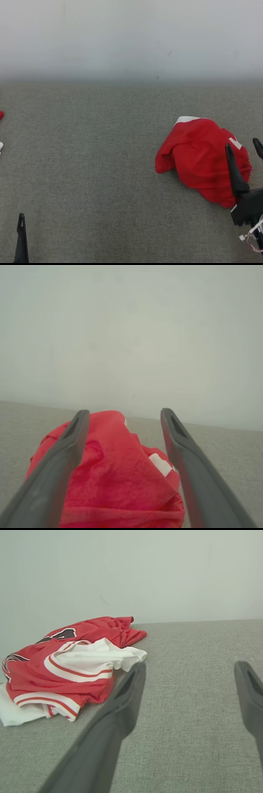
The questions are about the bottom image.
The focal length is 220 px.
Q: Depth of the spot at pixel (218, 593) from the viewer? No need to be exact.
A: Approximately 23 inches.
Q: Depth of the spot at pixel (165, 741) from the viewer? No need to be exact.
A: Approximately 9 inches.
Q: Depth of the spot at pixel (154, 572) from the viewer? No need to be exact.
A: Approximately 24 inches.
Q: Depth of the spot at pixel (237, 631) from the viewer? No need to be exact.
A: Approximately 15 inches.
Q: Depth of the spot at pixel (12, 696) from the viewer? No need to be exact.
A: Approximately 13 inches.
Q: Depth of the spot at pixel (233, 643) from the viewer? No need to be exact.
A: Approximately 13 inches.
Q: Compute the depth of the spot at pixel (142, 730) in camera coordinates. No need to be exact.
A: Approximately 10 inches.
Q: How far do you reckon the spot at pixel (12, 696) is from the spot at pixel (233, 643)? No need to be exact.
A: Approximately 13 inches.
